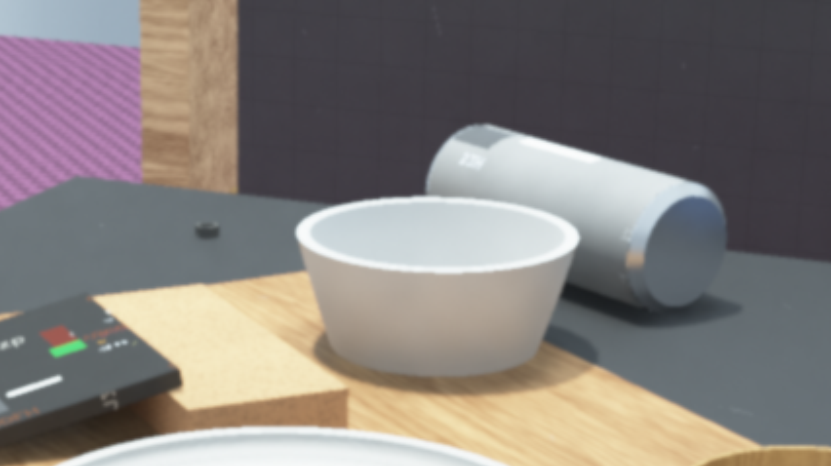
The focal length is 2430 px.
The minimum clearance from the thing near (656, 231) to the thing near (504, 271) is 3.0cm.
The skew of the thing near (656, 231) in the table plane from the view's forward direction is 39 deg.
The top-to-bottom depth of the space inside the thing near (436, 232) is 4.0cm.
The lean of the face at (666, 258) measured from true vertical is 0 deg.
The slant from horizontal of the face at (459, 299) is 74 deg.
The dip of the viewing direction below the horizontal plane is 15 deg.
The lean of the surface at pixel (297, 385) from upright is 89 deg.
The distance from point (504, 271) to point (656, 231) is 10.4cm.
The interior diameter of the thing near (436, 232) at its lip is 9.7cm.
